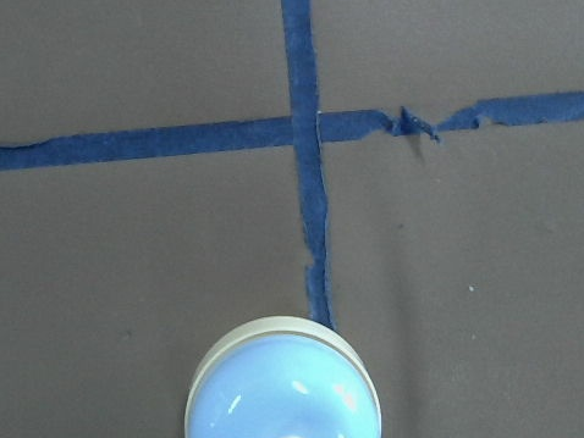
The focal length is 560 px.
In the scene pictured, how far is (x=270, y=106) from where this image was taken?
190mm

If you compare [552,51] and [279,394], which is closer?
[279,394]

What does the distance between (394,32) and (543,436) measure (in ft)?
0.489

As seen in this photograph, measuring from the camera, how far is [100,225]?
0.189m

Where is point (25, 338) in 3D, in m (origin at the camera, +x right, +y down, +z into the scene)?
(-0.091, 0.041, 0.189)

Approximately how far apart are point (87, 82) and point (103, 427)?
11.8 centimetres

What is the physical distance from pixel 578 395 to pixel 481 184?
81mm

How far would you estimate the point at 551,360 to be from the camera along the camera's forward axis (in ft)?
0.669

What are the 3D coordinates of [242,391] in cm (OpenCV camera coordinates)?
(-1.4, 4.8, 16.1)

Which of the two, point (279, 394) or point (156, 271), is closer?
point (279, 394)

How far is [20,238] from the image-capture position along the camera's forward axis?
187 mm

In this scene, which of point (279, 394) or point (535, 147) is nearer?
point (279, 394)

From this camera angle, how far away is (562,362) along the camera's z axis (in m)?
0.204

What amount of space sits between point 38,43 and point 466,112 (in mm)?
147

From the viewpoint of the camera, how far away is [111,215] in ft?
0.619

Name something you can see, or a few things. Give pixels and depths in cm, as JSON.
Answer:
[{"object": "light-blue bell", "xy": [285, 408], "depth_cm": 15.8}]

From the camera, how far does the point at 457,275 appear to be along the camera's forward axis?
0.654 ft

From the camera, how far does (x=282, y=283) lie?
195 millimetres
